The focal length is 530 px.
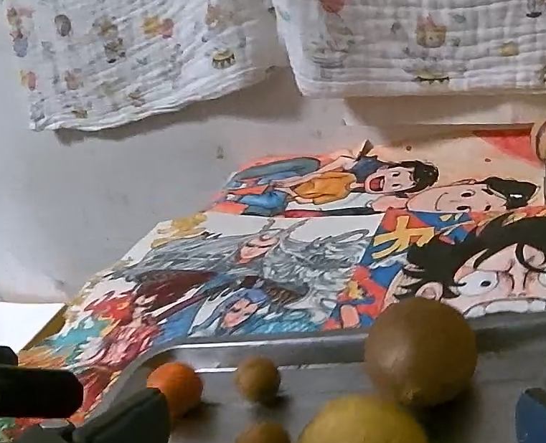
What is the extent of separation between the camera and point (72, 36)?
74.1 cm

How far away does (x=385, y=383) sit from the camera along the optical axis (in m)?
0.246

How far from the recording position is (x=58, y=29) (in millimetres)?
748

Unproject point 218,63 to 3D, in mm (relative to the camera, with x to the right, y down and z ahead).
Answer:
(-68, -189, 623)

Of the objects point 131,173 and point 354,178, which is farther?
point 131,173

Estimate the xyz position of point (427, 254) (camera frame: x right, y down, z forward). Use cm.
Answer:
(11.8, 2.5, 39.8)

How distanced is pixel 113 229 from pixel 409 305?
74.6 centimetres

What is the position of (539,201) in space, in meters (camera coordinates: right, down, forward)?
(0.224, -0.020, 0.415)

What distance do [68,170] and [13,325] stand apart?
0.437 metres

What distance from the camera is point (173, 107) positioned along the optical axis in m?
0.711

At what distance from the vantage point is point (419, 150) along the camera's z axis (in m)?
0.581

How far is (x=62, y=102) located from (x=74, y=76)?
61 millimetres

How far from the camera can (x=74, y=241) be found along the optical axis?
39.57 inches

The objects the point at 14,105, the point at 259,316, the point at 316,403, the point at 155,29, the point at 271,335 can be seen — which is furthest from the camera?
the point at 14,105

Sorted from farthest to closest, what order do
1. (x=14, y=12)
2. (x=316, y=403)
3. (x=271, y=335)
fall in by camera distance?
(x=14, y=12)
(x=271, y=335)
(x=316, y=403)

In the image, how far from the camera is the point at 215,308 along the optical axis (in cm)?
40.1

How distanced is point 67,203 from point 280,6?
2.012 feet

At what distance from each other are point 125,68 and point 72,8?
135 mm

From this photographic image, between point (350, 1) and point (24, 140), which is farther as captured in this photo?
point (24, 140)

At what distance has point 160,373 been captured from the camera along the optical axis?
30.2cm

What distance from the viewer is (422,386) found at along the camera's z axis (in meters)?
0.234

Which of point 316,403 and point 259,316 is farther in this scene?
point 259,316

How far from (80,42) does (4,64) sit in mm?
250
